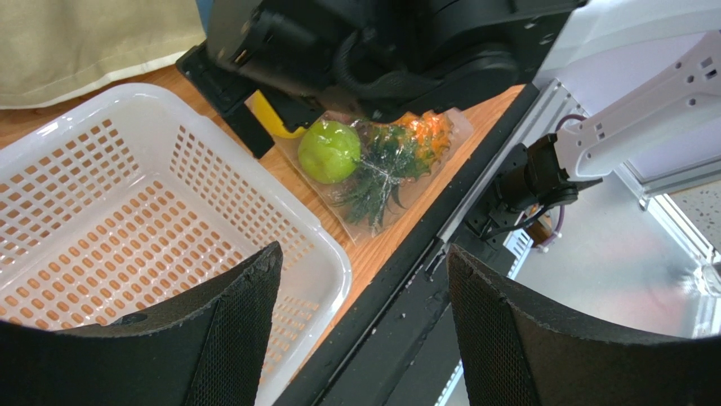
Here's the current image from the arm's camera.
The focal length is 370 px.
Q1. Depth reading at the surface at (93, 59)? Use cm. Round it.
A1. 33 centimeters

Q2. Depth reading at the apple at (328, 150)? Use cm. Round it.
A2. 41 centimeters

Q3. Depth reading at the surface at (212, 280)? Use cm. Round it.
A3. 10 centimeters

Q4. Depth reading at the surface at (273, 364)? Use cm. Round it.
A4. 30 centimeters

Q5. Depth reading at the surface at (360, 31)? Use cm. Round it.
A5. 17 centimeters

